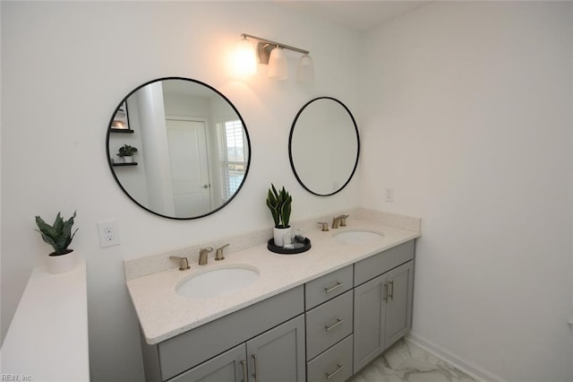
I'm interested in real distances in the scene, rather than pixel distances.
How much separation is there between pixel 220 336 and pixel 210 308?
128mm

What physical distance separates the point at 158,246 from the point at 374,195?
5.37 ft

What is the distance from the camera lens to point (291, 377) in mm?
1312

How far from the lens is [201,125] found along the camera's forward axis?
59.8 inches

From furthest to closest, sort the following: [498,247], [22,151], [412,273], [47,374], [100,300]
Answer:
[412,273], [498,247], [100,300], [22,151], [47,374]

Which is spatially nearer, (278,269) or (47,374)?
(47,374)

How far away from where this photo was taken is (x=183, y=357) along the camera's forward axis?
0.99 m

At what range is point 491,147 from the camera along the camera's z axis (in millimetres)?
1531

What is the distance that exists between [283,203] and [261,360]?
852 mm

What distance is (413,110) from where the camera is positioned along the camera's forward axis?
6.16 feet

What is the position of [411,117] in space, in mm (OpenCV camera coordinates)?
(890, -520, 1893)

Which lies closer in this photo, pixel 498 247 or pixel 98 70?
pixel 98 70

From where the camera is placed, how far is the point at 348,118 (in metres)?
2.16

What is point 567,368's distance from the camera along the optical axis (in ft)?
4.50

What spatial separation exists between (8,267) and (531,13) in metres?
2.67

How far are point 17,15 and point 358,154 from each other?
2100mm

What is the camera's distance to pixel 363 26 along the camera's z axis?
2.04 m

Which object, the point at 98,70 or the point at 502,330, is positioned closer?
the point at 98,70

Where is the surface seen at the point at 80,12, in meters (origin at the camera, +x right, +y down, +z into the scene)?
(-0.89, -0.77, 1.14)

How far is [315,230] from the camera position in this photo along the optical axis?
6.60 feet

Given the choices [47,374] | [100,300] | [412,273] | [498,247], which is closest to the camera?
[47,374]

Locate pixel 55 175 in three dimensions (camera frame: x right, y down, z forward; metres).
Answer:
(-0.99, -0.07, 1.14)

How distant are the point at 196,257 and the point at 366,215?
4.67 ft
